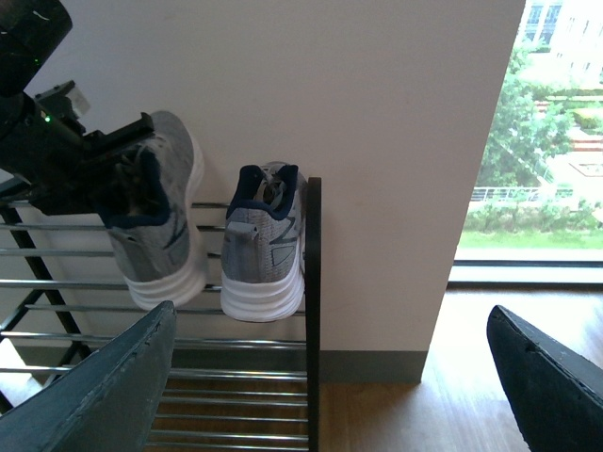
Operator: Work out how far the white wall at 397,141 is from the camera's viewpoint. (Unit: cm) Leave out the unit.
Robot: 53.2
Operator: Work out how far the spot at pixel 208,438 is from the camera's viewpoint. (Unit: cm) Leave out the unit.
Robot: 76.0
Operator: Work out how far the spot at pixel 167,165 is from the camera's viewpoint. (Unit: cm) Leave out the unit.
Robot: 33.0
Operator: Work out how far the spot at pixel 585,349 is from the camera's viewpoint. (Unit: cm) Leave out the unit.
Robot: 96.3
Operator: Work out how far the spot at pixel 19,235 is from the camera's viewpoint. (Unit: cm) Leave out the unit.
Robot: 60.8
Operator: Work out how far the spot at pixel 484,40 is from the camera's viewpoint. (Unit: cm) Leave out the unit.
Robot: 45.4
